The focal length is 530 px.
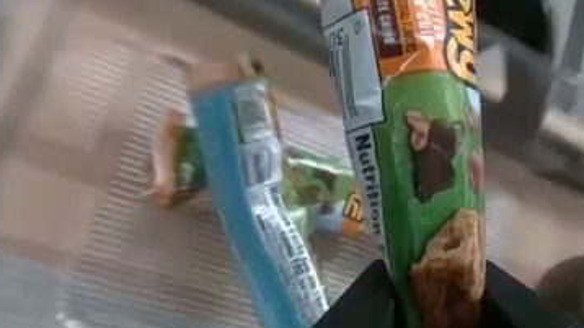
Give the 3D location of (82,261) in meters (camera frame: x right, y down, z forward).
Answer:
(-0.083, 0.040, 0.228)

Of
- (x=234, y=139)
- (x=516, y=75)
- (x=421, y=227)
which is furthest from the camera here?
(x=516, y=75)

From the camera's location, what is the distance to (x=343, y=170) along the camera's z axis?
0.852 ft

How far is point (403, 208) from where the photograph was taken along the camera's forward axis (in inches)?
3.25

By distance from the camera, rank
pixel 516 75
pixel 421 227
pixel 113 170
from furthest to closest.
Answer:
pixel 516 75
pixel 113 170
pixel 421 227

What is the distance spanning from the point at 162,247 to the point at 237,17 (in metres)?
0.112

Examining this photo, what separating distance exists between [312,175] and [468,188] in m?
0.170

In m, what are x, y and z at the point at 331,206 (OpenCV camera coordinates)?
(0.020, 0.021, 0.255)

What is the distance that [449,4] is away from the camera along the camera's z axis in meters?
0.088

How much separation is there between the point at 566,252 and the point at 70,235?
260 mm

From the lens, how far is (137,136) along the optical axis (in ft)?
0.791

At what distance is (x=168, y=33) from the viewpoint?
0.826 feet

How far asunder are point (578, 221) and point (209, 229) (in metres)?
0.216

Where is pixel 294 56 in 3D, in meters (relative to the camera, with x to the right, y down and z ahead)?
(0.002, -0.053, 0.266)

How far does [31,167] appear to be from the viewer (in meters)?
0.229

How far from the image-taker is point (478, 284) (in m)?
0.082

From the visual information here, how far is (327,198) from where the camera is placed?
25.3 cm

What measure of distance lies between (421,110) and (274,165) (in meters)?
0.130

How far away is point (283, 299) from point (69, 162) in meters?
0.104

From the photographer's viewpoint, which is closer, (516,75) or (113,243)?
(113,243)

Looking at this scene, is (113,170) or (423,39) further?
(113,170)

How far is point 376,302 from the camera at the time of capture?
8.1cm
